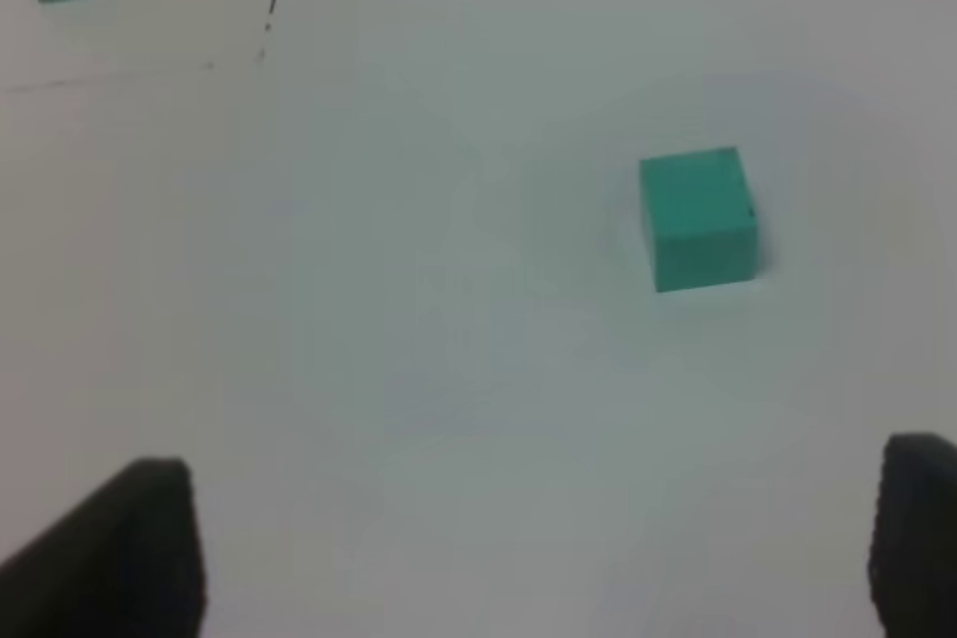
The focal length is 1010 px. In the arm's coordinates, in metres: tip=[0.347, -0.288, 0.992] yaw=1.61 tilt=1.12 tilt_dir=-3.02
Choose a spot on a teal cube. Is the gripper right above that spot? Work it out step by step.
Teal cube: at (696, 216)
Going straight down, the gripper lands: below the image
Error right in the image ≈ 0.054 m
Error up in the image ≈ 0.210 m
Image right, in the arm's axes = (cos(yaw), sin(yaw)) = (cos(1.61), sin(1.61)) = (-0.039, 0.999)
Image up, in the arm's axes = (-sin(yaw), cos(yaw)) = (-0.999, -0.039)
Move = error right · image right + error up · image up = 0.054 · (-0.039, 0.999) + 0.210 · (-0.999, -0.039) = (-0.212, 0.046) m
New position = tip + move = (0.347, -0.288) + (-0.212, 0.046) = (0.135, -0.242) m
Distance to move = √((-0.212)² + 0.046²) = 0.217 m
Lined up (within 0.02 m)? 0.217 ≥ 0.02, so no
